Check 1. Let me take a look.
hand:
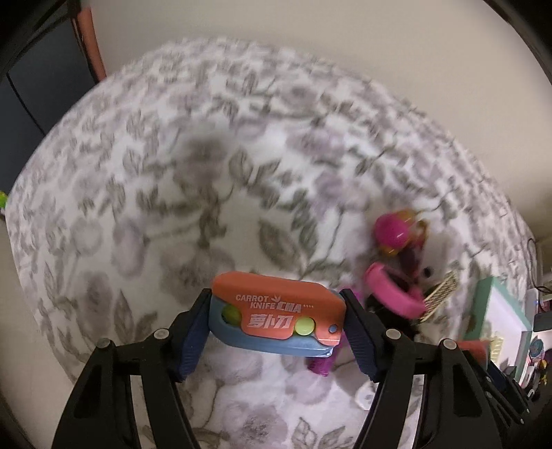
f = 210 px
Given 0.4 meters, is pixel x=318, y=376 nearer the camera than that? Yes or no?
yes
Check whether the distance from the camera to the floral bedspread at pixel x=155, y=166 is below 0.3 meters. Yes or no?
yes
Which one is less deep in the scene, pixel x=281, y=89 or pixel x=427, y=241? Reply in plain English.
That's pixel x=427, y=241.
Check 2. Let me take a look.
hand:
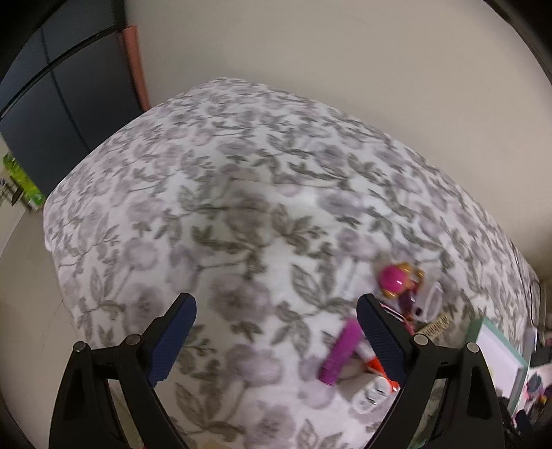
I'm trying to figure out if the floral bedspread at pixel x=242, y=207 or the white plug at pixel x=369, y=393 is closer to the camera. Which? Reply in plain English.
Should be the white plug.
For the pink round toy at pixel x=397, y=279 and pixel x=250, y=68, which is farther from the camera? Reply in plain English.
That would be pixel x=250, y=68.
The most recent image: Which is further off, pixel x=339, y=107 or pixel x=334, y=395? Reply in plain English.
I think pixel x=339, y=107.
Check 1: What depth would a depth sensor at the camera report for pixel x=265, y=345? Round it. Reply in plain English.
Looks like 0.10 meters.
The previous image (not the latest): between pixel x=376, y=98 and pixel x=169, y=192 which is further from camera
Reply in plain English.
pixel x=376, y=98
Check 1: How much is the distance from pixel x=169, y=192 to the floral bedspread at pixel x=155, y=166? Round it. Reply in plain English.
Estimated: 0.05 meters.
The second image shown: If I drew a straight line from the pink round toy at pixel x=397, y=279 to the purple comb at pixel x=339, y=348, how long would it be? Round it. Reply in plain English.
Around 0.10 meters.
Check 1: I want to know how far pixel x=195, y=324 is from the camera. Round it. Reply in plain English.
Depth: 0.08 meters.
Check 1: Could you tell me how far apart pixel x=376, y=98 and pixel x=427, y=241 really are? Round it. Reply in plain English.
Best guess: 0.29 meters.
